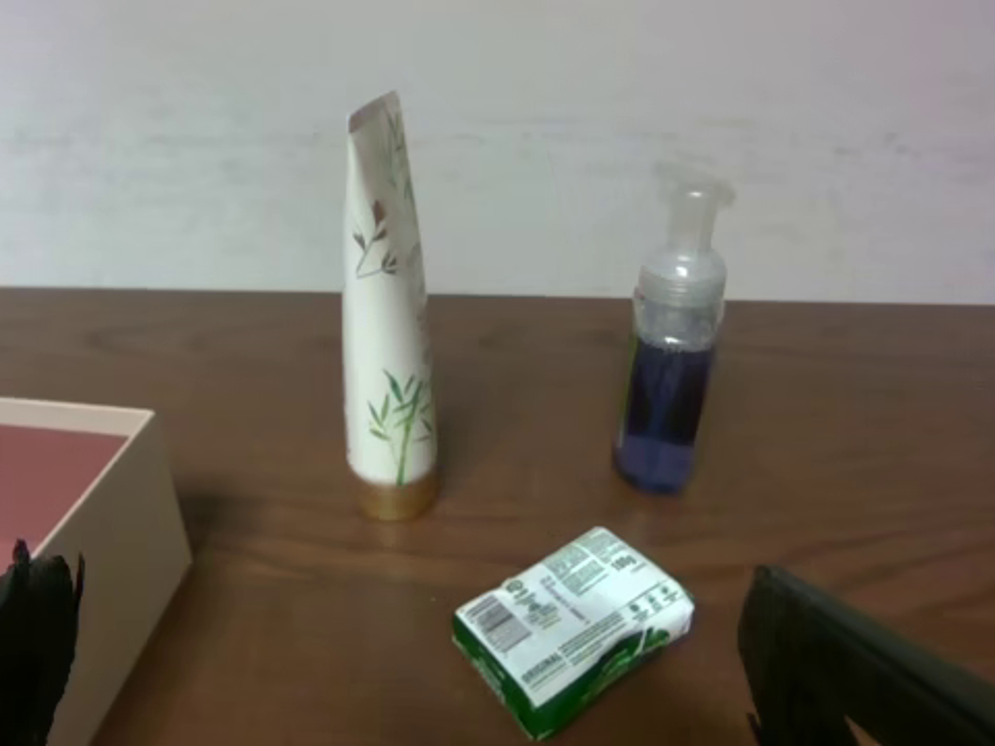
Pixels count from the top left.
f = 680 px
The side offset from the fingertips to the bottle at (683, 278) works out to 5.3 in to the right.
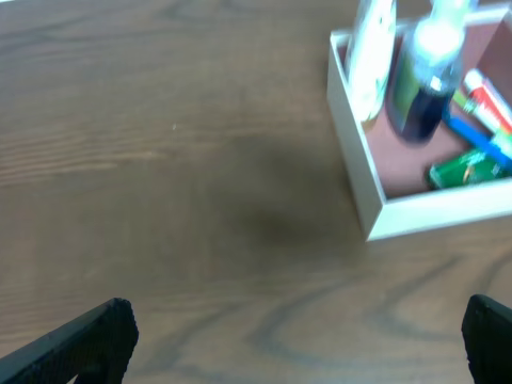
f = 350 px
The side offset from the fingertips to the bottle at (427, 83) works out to 4.8 in to the right.
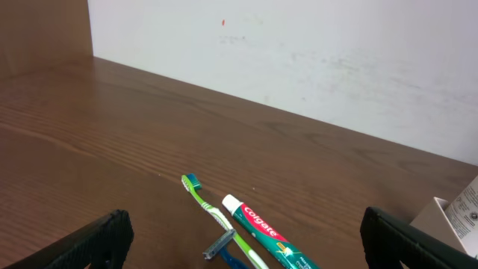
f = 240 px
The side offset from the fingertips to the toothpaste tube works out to 1.2 in to the right.
